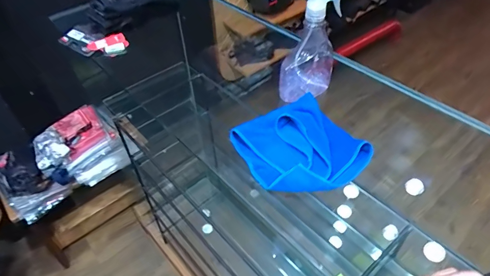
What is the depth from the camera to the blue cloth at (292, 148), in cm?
55.0
